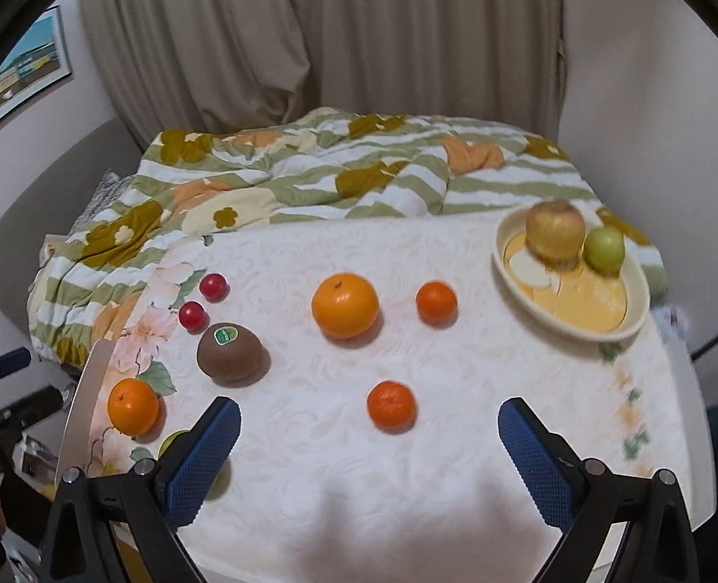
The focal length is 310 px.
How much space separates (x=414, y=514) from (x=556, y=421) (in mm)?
137

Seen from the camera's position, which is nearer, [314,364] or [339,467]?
[339,467]

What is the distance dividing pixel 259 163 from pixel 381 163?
1.320ft

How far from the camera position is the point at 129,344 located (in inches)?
11.90

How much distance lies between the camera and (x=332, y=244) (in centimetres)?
36.4

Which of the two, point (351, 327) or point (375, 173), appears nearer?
point (351, 327)

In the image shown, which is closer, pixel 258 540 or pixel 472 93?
pixel 258 540

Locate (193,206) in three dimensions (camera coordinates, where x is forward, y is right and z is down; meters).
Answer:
(0.779, -0.483, -0.257)

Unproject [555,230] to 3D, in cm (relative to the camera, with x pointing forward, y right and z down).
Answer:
(26.2, 19.9, -6.6)

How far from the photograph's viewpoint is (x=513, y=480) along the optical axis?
174 millimetres

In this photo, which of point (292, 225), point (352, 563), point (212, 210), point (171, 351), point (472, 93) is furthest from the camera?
point (472, 93)

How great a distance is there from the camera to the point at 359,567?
147 millimetres

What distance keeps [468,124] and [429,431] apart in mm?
1219

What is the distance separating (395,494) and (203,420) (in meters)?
0.160

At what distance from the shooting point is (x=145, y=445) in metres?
0.218

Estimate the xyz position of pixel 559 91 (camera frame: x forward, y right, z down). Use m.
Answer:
(0.900, 0.851, -0.895)

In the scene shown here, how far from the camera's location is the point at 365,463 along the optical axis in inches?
7.93

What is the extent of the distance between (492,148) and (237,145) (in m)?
0.858

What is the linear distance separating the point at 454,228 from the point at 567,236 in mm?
141

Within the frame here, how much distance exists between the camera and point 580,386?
211 millimetres

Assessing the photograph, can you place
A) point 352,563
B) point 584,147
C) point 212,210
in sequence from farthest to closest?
point 584,147 > point 212,210 > point 352,563

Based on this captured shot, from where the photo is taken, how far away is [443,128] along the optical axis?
3.281 feet

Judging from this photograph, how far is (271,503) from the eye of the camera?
185 millimetres
